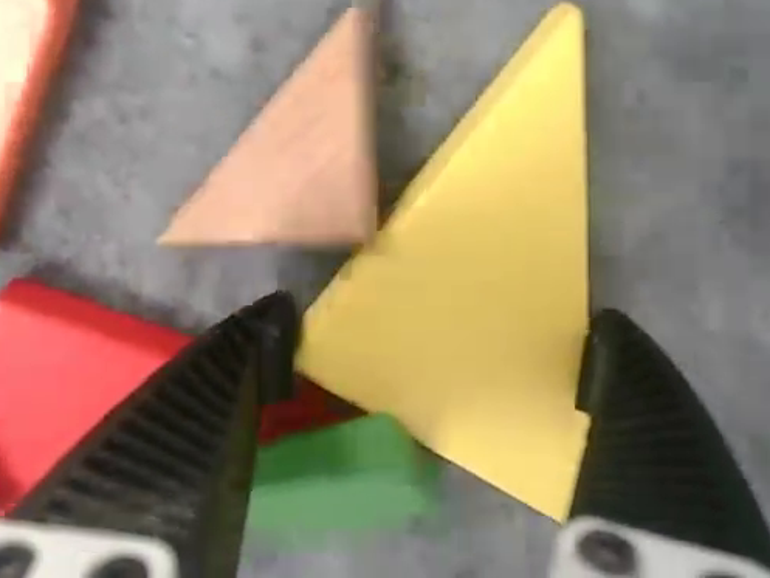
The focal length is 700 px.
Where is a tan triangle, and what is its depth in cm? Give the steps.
Location: (295, 183)
Edge pixels: (254, 119), (375, 220)
Apparent span = √((375 − 254)² + (220 − 119)²) = 158 px
True span ≈ 2.4 cm
Depth = focal length × true span ÷ apparent span = 700 × 2.4 ÷ 158 = 10.6 cm
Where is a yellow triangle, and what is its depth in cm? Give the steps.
Location: (450, 329)
Edge pixels: (350, 261), (586, 261)
Apparent span = 586 − 350 = 236 px
True span ≈ 3.6 cm
Depth = focal length × true span ÷ apparent span = 700 × 3.6 ÷ 236 = 10.7 cm
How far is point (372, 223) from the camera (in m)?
0.11
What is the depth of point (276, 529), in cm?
12.3
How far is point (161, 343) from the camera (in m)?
0.12
